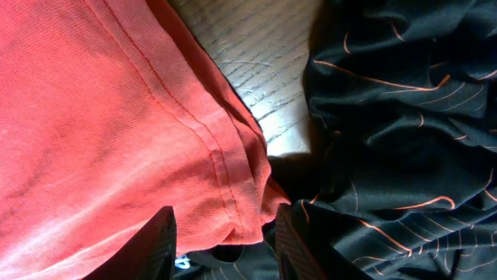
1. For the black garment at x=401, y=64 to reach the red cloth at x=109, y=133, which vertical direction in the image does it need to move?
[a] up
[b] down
b
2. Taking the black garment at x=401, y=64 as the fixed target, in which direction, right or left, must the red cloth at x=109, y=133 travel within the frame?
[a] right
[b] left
a
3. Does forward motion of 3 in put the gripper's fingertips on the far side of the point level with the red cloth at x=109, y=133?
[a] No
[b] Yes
b
